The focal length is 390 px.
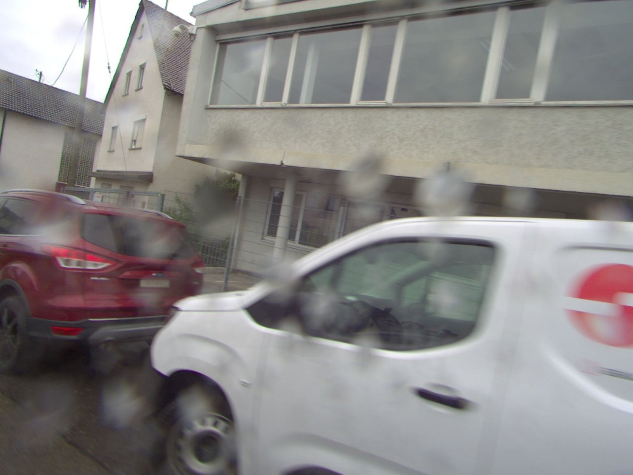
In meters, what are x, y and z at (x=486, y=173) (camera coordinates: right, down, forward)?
(3.00, -1.09, 6.76)

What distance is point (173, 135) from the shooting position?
17.1 m

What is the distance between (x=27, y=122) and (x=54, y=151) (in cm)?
221

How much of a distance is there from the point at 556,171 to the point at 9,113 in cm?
3240

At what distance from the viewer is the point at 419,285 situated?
5.58ft

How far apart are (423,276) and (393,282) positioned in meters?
0.16

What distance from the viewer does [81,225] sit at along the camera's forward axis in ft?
11.9

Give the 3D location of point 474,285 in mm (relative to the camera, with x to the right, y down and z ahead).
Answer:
(649, 189, 1565)

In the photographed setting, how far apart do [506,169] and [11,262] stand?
6874mm

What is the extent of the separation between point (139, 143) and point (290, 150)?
12.0m

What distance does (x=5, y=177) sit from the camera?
2718 cm

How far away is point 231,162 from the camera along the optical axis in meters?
10.4

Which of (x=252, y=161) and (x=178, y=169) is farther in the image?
(x=178, y=169)

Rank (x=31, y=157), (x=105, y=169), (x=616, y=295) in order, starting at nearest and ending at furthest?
(x=616, y=295) < (x=105, y=169) < (x=31, y=157)

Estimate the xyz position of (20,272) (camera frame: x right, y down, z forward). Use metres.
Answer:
(-2.63, 0.30, 3.62)

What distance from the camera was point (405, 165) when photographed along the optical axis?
7.58 meters

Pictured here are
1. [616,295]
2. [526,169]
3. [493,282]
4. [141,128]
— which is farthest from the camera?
[141,128]

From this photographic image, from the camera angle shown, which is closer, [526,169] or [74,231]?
[74,231]

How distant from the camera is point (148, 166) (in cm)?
1714

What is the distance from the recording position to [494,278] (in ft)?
4.97

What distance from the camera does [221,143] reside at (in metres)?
11.1

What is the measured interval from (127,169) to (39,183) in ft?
44.2

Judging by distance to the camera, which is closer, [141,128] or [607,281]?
[607,281]
